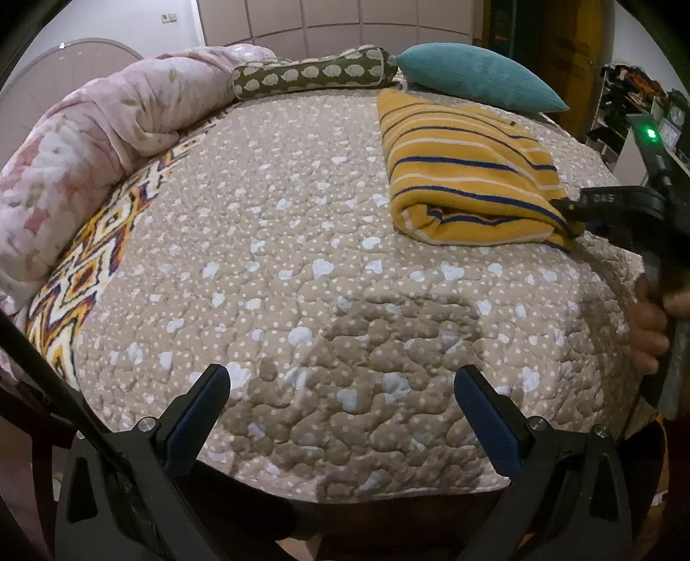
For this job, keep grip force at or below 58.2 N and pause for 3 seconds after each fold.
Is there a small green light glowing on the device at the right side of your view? Yes, a small green light is glowing on the black device at the right.
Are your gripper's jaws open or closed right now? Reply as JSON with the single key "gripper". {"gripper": "open"}
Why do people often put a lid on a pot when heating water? A lid traps heat and steam, so the water boils faster.
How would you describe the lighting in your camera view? Dim indoor light with soft shadows
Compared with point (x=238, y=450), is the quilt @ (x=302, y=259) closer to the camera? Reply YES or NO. NO
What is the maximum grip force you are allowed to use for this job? The maximum grip force for this job is 58.2 N.
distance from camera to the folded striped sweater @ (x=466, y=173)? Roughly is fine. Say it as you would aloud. Nineteen centimetres
